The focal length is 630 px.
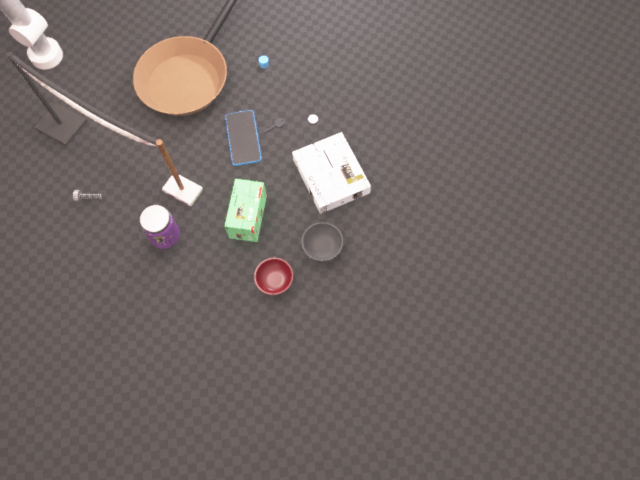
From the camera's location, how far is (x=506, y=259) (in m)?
1.462

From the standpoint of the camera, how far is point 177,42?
1675 millimetres

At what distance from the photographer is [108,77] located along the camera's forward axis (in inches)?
66.13

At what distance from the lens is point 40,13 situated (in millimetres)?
1767

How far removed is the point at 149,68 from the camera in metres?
1.668

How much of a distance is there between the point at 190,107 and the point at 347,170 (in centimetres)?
45.1

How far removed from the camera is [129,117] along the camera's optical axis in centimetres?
163.1

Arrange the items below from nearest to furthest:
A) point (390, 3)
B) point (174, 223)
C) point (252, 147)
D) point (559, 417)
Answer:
point (559, 417) → point (174, 223) → point (252, 147) → point (390, 3)

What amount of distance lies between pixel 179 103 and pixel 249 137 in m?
0.215

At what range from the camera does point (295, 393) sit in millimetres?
1358

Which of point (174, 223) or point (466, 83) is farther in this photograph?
point (466, 83)

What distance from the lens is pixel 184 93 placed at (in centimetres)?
165.0

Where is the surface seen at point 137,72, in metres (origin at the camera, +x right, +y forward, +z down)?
(-0.471, 1.636, -0.432)

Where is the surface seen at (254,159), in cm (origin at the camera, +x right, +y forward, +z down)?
(-16.2, 156.7, -19.9)

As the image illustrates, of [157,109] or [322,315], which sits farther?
[157,109]

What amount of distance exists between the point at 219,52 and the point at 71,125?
420 millimetres

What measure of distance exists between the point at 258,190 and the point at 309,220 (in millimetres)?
143
